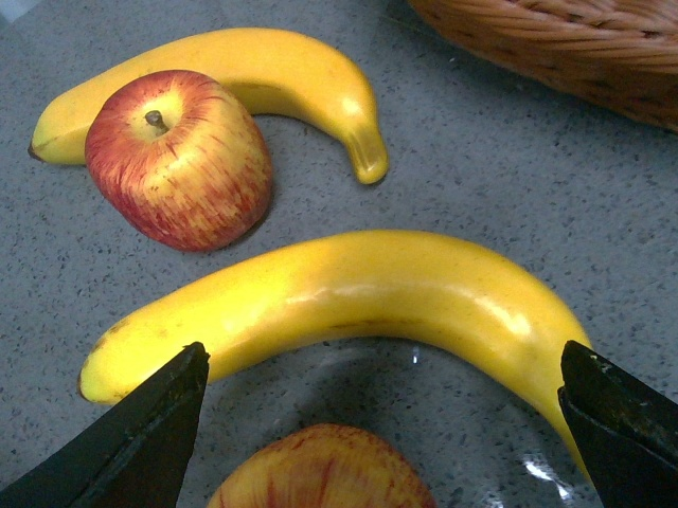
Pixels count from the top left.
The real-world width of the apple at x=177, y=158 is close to 7.5cm.
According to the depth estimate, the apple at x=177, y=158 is 15.0cm from the camera.
